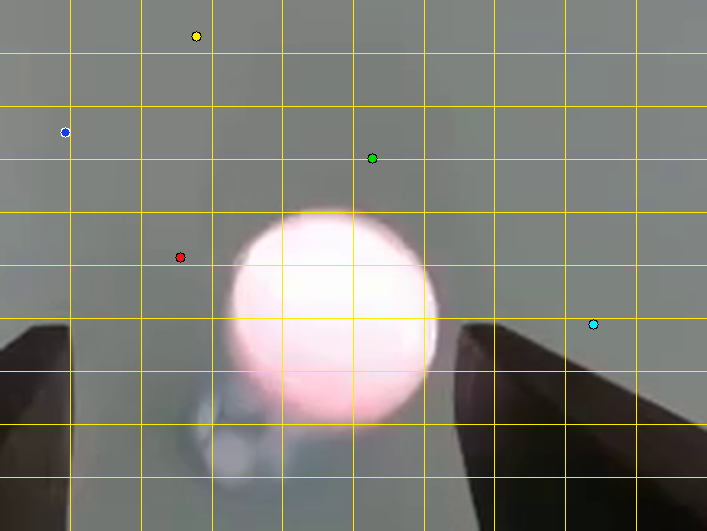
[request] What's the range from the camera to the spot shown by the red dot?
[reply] 19.4 centimetres.
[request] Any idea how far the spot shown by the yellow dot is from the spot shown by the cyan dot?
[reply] 9.8 centimetres.
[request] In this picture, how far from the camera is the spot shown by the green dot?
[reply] 21.4 centimetres.
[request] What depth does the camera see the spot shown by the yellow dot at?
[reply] 21.4 centimetres.
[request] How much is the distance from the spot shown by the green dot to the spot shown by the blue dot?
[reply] 6.2 centimetres.
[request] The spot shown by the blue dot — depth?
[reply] 19.7 centimetres.
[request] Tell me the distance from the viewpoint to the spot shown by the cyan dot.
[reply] 21.2 centimetres.
